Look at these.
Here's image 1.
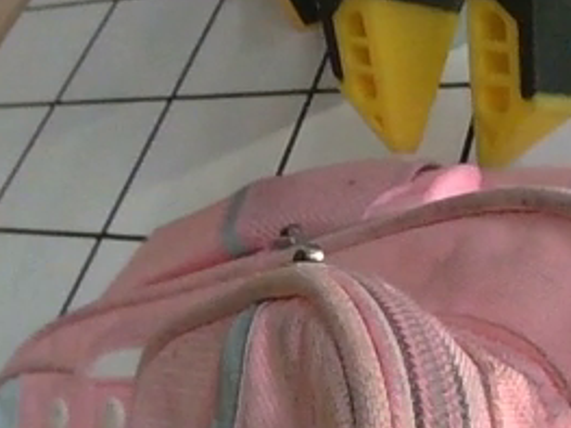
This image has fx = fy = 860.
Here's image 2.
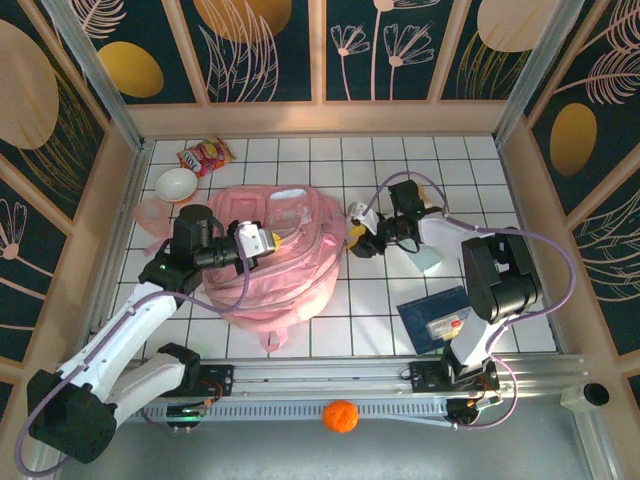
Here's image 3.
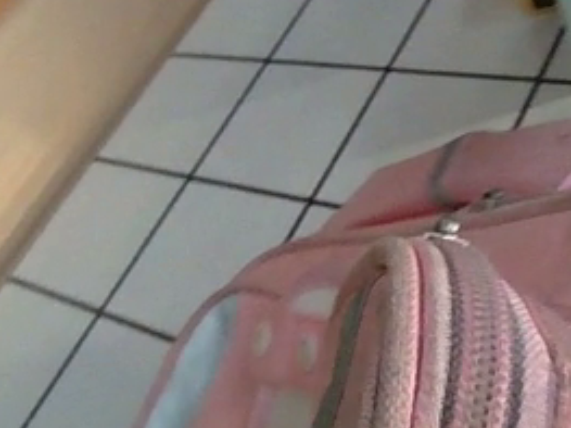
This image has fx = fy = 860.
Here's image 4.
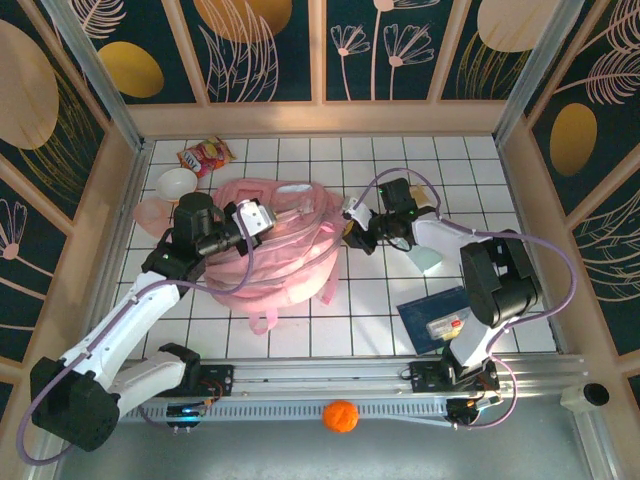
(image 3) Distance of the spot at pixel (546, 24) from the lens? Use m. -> 0.472 m
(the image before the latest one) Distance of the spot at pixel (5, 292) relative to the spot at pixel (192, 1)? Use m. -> 0.274 m
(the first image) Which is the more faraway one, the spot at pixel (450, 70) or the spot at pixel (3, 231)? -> The spot at pixel (3, 231)
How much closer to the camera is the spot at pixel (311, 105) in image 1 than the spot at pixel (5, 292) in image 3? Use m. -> 0.099 m
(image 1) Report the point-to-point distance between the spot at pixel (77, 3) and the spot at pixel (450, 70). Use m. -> 0.334 m
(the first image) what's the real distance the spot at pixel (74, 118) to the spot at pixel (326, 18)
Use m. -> 0.288 m
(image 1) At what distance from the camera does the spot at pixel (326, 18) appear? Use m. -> 0.317 m
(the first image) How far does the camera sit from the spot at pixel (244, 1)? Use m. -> 0.558 m
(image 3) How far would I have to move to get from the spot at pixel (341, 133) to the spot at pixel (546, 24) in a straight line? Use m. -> 0.132 m
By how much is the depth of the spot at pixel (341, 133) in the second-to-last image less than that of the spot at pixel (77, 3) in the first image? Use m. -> 0.151 m
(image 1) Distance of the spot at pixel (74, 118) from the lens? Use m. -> 0.563 m
